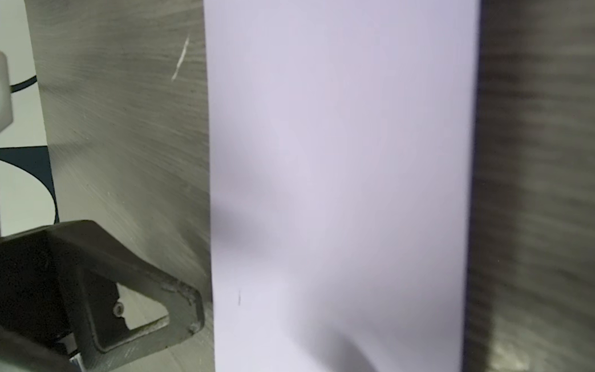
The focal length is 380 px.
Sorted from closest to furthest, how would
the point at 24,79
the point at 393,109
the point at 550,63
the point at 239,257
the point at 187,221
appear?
the point at 550,63 < the point at 393,109 < the point at 239,257 < the point at 187,221 < the point at 24,79

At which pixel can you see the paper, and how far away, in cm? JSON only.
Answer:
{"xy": [340, 100], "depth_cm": 8.5}

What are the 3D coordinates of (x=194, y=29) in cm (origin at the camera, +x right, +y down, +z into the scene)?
(-3.5, -5.0, 13.5)

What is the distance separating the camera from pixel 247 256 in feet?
0.416

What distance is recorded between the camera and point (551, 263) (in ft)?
0.186

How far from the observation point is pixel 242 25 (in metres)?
0.111

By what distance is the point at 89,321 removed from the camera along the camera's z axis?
16.7cm

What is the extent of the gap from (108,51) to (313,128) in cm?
18.0

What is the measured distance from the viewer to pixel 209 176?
0.466 feet

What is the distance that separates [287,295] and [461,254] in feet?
0.191

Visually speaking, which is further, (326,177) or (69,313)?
(69,313)

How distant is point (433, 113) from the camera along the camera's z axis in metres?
0.069

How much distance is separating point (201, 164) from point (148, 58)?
0.061m

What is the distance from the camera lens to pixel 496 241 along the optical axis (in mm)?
63

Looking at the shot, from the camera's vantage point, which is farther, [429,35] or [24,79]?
[24,79]

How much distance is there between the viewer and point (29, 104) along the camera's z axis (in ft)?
1.744

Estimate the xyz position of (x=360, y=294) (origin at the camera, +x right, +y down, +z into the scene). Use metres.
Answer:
(0.015, 0.024, 0.088)

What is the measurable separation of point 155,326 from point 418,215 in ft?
0.403
